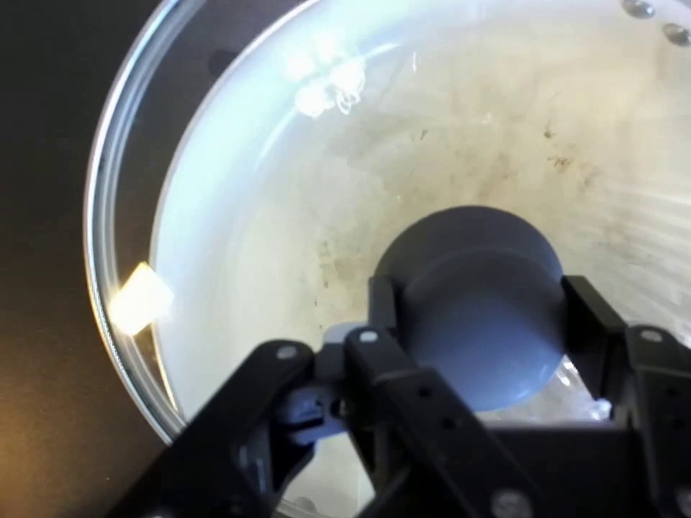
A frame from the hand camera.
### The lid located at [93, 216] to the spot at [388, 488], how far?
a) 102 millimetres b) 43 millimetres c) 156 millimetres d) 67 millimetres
c

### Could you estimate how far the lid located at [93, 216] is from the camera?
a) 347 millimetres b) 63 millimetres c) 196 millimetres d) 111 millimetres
c

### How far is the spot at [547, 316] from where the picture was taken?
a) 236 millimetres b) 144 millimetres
b

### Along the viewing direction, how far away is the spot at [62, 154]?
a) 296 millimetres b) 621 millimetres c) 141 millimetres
a

